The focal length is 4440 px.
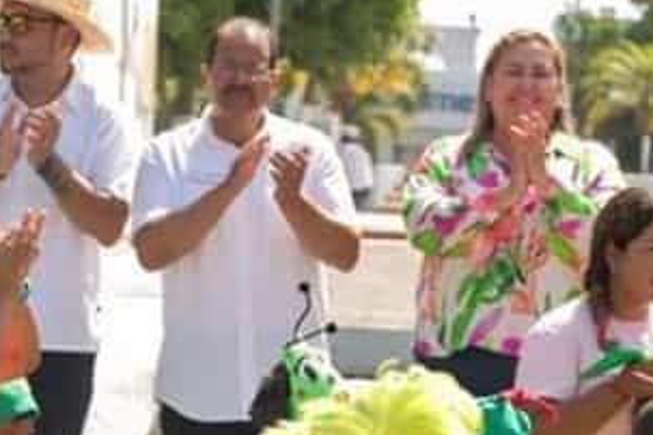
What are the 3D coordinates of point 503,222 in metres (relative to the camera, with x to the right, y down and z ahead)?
(0.42, 0.01, 10.46)

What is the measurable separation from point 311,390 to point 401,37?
184 feet

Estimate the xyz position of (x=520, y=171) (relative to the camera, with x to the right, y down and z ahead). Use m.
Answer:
(0.45, -0.11, 10.44)

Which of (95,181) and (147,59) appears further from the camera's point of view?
(147,59)

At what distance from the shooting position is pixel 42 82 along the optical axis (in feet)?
36.3

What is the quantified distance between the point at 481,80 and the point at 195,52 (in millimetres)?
46501

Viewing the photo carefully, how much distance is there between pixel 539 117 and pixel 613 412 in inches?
49.2

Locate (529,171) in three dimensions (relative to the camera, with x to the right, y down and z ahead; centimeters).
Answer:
(47, -11, 1042)

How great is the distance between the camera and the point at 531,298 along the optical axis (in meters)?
10.4

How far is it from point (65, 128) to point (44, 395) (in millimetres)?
697

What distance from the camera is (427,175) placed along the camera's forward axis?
10760 millimetres

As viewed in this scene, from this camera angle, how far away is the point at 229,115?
10951mm

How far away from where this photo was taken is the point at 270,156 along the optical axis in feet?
35.3

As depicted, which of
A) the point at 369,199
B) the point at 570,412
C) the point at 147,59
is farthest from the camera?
the point at 369,199

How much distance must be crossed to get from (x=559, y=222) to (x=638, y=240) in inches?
25.8

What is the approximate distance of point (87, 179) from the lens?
10913 mm

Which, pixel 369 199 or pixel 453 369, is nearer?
pixel 453 369

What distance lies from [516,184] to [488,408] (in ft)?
8.11

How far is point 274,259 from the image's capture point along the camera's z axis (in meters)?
10.9

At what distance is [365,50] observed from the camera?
202 ft

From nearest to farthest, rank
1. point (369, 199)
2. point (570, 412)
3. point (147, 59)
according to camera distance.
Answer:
point (570, 412), point (147, 59), point (369, 199)

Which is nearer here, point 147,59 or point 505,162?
point 505,162

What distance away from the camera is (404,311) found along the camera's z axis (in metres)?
26.6
